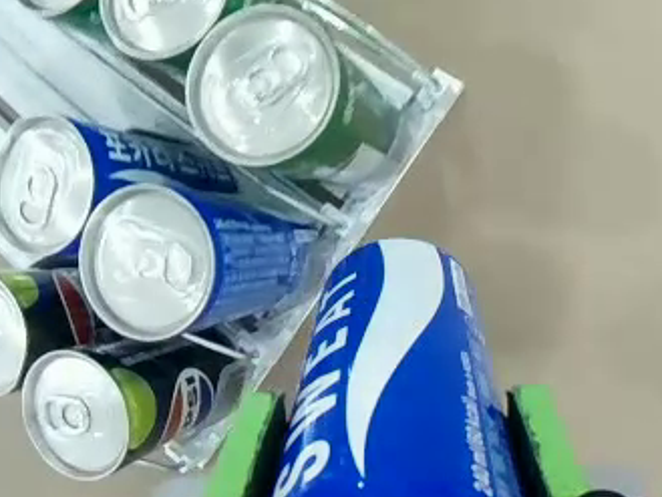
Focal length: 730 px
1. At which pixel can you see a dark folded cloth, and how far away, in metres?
No dark folded cloth visible
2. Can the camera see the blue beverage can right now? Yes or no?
Yes
